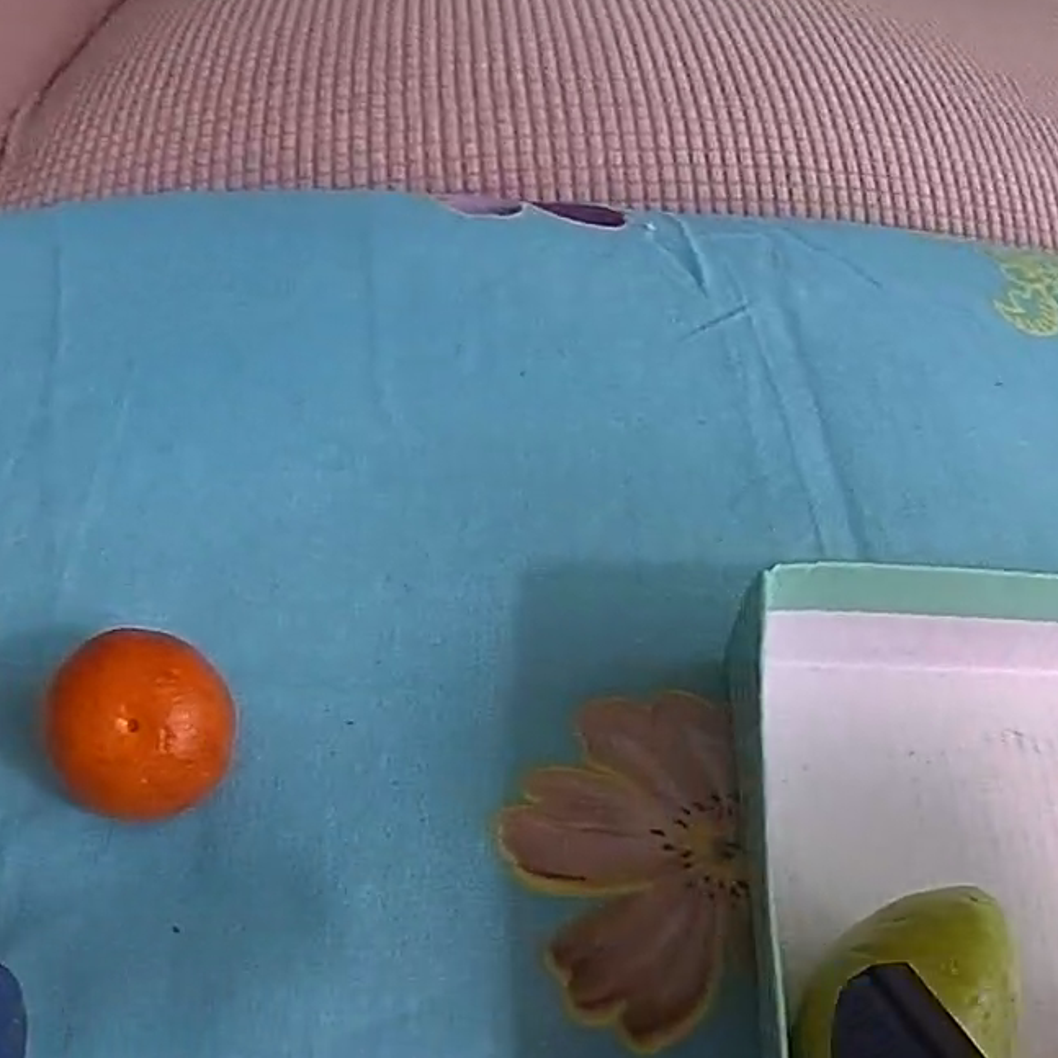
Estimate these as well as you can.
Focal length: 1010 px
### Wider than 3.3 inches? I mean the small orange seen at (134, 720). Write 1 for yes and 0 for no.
0

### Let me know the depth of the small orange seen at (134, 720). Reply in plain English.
The small orange seen at (134, 720) is at a depth of 6.7 inches.

